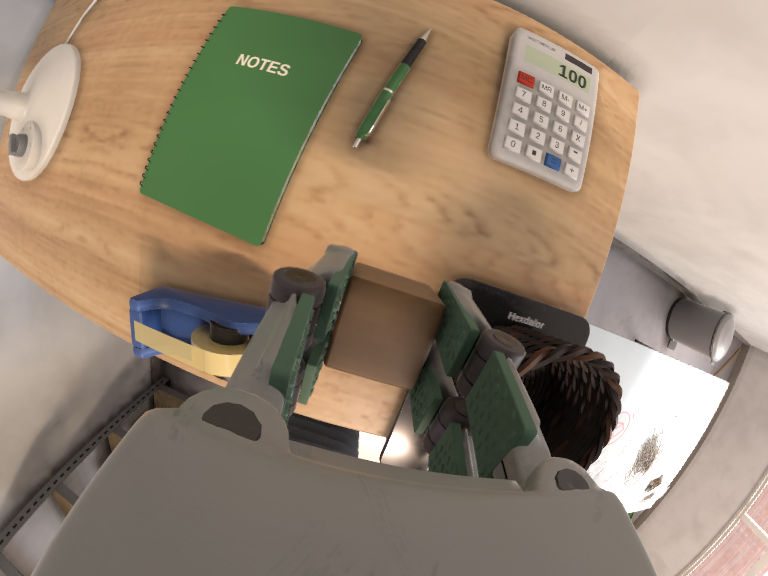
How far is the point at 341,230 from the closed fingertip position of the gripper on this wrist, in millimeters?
151

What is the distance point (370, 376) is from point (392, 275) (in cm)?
4.9

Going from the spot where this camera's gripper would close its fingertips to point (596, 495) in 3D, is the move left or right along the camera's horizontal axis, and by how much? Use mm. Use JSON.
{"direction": "right", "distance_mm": 37}

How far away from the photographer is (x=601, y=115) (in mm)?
238

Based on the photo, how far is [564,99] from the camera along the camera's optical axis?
218 mm

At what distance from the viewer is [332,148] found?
24.3 centimetres

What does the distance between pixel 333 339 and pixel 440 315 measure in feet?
0.141

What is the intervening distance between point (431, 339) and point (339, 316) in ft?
0.123

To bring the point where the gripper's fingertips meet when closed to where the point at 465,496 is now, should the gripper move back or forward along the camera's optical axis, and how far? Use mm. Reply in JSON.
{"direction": "back", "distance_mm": 94}

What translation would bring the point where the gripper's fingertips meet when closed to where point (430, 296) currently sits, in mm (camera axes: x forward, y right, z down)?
(0, 20, -15)

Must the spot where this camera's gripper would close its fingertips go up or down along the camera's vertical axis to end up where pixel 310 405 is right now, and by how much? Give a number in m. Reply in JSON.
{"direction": "down", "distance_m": 0.100}

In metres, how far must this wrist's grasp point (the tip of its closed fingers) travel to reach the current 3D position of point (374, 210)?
0.153

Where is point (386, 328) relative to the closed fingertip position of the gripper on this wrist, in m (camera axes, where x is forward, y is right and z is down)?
(-0.008, 0.001, -0.003)

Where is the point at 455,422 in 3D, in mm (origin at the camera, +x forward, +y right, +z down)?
(97, 24, 45)

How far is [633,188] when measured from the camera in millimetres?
529

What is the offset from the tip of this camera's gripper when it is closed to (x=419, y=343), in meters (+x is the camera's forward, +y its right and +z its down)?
(-0.006, 0.014, 0.003)

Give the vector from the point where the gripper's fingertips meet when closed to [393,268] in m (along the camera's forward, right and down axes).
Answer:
(0.139, 0.009, -0.035)

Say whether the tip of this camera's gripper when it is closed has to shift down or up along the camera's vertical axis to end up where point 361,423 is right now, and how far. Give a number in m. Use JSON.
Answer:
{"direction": "down", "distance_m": 0.121}

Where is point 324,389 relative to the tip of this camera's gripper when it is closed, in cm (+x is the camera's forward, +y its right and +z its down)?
(16.2, -5.8, 8.1)

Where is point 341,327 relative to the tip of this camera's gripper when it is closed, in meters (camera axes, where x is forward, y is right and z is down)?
(-0.008, -0.016, -0.003)
